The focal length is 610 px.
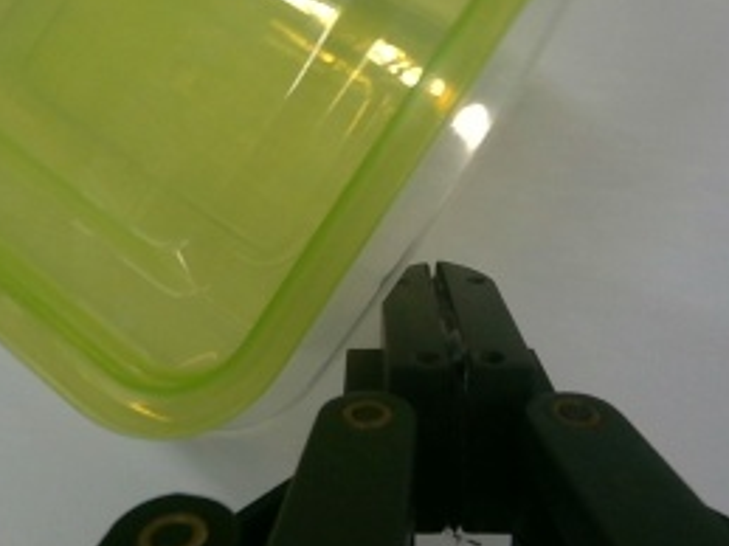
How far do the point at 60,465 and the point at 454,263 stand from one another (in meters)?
0.11

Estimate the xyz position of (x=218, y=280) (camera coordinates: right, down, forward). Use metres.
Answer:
(-0.036, 0.002, 0.151)

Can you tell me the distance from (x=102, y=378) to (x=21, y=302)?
0.03 meters

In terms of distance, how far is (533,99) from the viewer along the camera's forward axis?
5.37 inches

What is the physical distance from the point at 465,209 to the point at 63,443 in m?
0.11

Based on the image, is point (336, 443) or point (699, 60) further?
point (699, 60)

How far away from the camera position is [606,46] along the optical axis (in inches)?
5.28

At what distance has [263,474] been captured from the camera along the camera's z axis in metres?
0.13

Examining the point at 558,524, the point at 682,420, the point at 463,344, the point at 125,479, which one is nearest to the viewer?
the point at 558,524

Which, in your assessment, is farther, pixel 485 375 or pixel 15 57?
pixel 15 57

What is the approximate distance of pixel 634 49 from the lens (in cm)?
13.3

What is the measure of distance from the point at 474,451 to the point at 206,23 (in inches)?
5.34

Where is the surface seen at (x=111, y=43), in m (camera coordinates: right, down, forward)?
(-0.069, -0.063, 0.170)

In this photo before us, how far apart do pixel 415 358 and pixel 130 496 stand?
10.0cm

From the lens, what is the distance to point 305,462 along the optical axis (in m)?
0.06

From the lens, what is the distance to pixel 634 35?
13.3cm

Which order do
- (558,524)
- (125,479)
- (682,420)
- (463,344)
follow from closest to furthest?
(558,524), (463,344), (682,420), (125,479)

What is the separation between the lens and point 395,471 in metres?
0.06

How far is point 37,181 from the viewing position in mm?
169

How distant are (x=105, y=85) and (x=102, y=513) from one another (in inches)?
4.37

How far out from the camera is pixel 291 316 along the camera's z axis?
5.33 inches

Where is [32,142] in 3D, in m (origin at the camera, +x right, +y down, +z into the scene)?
(-0.091, -0.036, 0.171)
